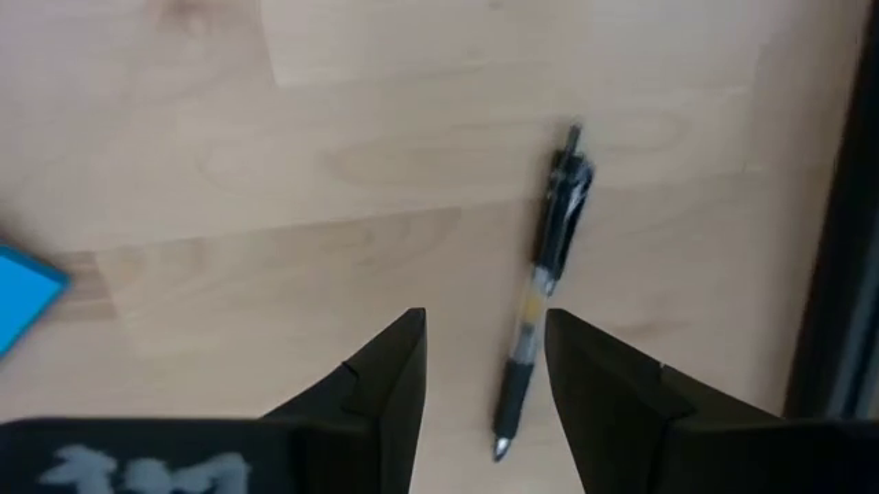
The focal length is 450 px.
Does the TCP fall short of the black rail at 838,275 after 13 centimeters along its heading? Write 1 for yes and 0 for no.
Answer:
0
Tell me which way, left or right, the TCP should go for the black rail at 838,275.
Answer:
Right.
